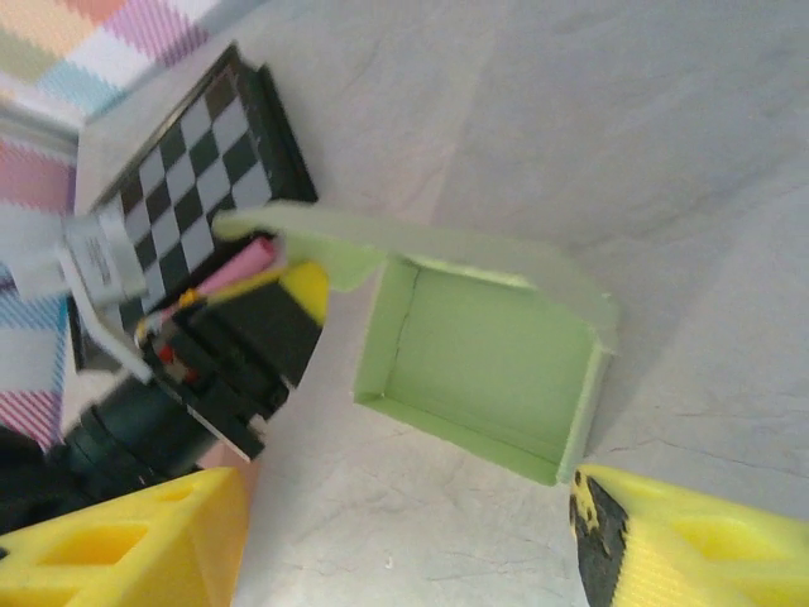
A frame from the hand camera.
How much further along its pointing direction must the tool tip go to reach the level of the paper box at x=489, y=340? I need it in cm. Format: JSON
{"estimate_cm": 22.3}
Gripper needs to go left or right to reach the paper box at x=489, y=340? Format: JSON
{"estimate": "right"}
